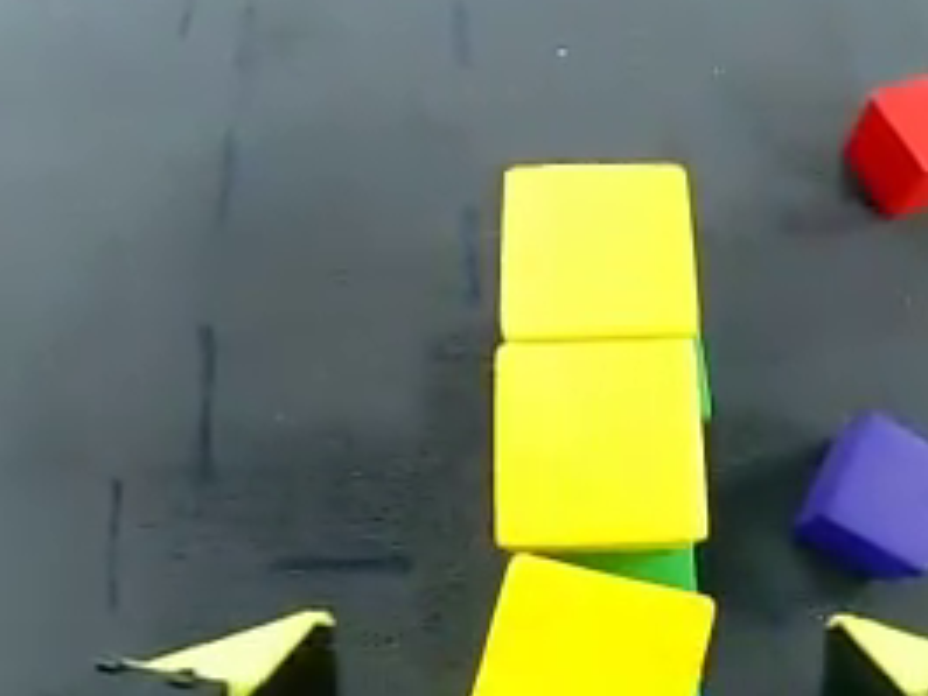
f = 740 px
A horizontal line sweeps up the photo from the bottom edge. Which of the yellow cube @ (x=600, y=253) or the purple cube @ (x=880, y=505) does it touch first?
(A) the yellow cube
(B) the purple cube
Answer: (B)
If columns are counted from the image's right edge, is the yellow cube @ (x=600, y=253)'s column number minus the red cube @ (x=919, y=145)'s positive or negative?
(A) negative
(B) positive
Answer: (B)
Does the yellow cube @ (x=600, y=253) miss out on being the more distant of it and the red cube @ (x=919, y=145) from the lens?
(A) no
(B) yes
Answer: (B)
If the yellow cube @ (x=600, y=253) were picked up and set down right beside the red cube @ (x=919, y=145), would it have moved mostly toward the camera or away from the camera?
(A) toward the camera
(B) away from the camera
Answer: (B)
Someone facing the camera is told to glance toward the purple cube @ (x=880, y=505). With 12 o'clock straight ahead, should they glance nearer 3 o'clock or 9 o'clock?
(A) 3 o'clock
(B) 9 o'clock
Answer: (B)
